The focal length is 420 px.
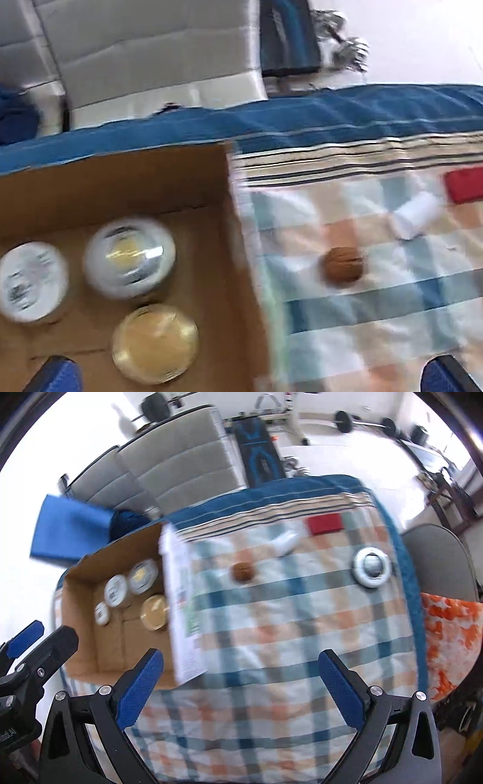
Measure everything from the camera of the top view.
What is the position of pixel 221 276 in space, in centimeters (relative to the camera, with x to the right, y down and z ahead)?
(-1.8, 7.0, 36.0)

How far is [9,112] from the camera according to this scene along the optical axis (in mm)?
746

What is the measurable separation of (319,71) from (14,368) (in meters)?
1.296

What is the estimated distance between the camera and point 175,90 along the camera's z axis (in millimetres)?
829

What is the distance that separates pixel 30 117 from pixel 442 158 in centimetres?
74.9

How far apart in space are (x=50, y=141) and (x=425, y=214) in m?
0.391

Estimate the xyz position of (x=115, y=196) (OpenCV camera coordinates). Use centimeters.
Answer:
(-10.5, -0.1, 33.6)

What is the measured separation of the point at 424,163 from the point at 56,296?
37.8 cm

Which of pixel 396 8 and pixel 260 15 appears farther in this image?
pixel 396 8

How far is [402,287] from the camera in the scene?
36.6 cm

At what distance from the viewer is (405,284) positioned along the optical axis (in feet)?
1.204

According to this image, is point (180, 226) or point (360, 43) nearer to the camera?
point (180, 226)

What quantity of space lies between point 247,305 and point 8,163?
29.9 cm

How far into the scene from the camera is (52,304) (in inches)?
12.15

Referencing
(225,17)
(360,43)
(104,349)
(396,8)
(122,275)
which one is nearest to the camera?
(122,275)

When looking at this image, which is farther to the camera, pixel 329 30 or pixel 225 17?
pixel 329 30

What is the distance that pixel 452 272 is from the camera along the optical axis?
1.227ft

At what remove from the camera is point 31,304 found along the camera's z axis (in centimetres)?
30.6

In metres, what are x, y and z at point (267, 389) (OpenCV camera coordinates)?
(0.018, 0.130, 0.260)

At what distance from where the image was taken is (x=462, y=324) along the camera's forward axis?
1.157ft

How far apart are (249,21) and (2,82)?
55.5cm

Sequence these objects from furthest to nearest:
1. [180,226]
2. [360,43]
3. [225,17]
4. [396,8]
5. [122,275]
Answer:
[396,8] → [360,43] → [225,17] → [180,226] → [122,275]

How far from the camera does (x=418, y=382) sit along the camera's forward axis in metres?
0.330
